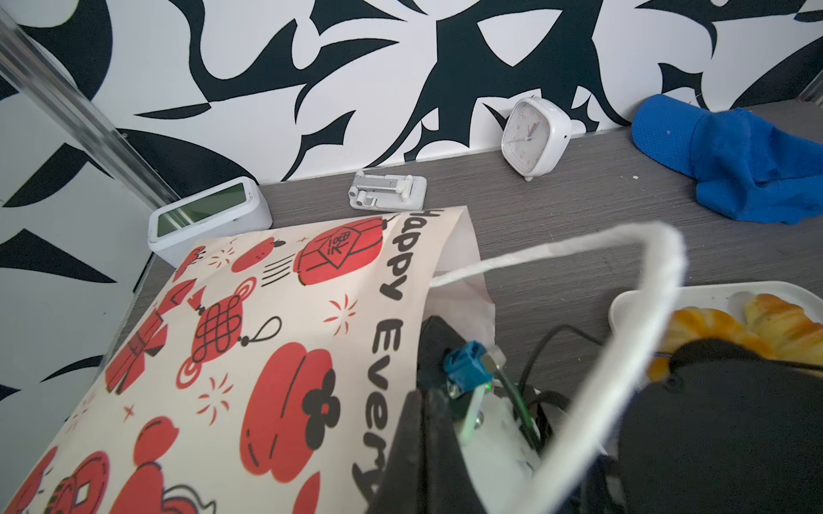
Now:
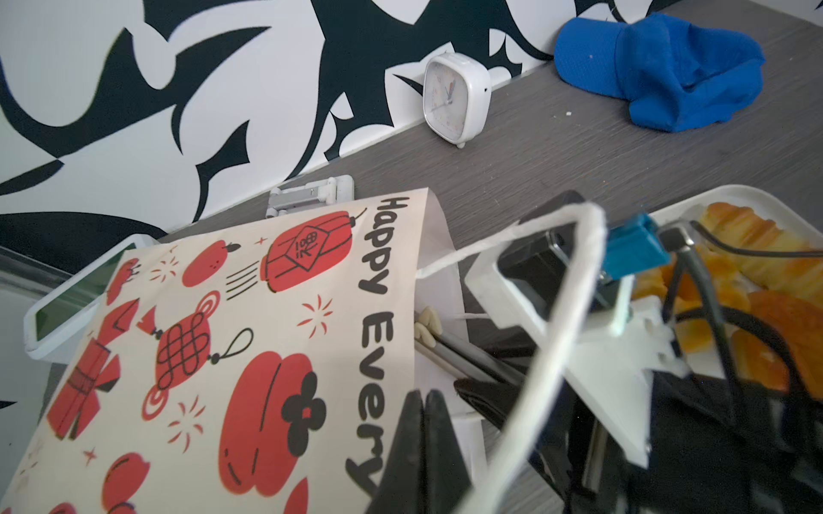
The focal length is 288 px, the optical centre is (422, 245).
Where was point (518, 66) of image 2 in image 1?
[595, 123]
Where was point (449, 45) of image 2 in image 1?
[538, 91]
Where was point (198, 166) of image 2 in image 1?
[303, 136]
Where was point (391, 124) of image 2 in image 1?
[467, 144]
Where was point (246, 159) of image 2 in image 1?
[340, 142]
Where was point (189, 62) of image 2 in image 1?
[328, 54]
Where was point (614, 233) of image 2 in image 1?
moved
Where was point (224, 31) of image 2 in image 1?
[363, 37]
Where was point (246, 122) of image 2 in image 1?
[352, 112]
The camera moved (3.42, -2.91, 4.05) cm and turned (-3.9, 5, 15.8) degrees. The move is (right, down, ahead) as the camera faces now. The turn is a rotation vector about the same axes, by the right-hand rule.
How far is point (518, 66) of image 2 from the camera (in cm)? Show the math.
In image 1: (595, 123)
Lens distortion: small, but non-square pixels can throw off triangulation
Depth ≈ 48.9 cm
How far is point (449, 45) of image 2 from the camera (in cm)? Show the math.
In image 1: (538, 91)
Lens distortion: small, but non-square pixels can throw off triangulation
Depth ≈ 41.8 cm
